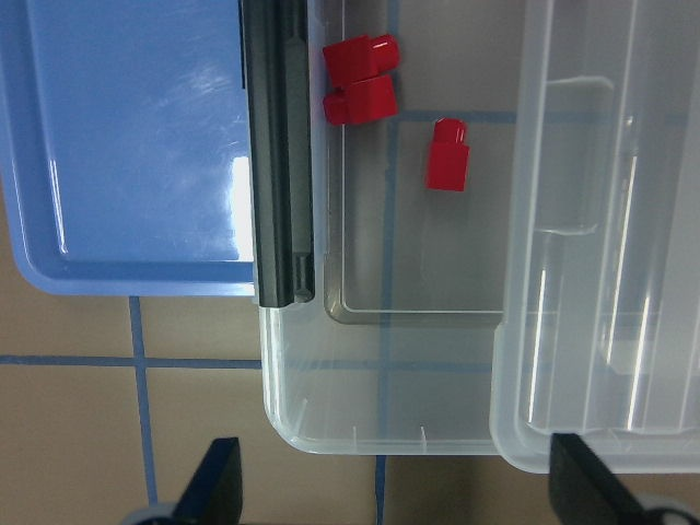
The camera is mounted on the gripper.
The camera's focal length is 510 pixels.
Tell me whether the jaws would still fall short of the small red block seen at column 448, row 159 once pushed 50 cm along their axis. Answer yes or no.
no
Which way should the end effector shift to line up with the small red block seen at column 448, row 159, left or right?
right
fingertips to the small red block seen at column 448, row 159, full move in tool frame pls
right by 6.6 cm / up by 11.6 cm / forward by 26.4 cm
